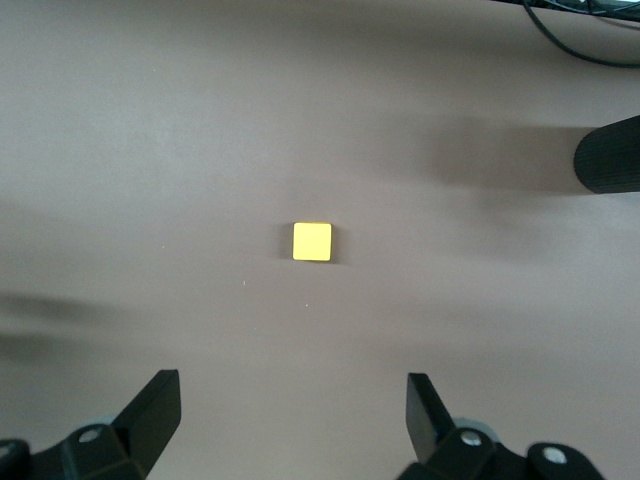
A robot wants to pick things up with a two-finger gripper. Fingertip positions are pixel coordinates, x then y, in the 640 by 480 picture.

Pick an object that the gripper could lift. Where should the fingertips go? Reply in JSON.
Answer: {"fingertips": [[288, 239], [337, 240]]}

